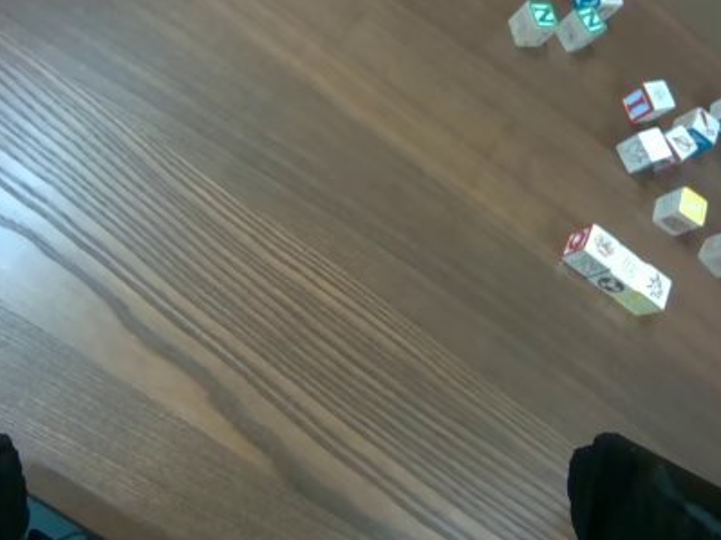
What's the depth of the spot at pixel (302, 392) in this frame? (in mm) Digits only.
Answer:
407
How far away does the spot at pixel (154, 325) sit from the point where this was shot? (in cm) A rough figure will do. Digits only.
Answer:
38
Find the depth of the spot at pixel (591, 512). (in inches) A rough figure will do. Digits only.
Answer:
4
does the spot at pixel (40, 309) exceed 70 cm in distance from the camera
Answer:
No.
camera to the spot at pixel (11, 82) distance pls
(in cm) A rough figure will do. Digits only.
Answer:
38
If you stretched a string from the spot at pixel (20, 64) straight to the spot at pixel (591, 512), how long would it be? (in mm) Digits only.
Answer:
439
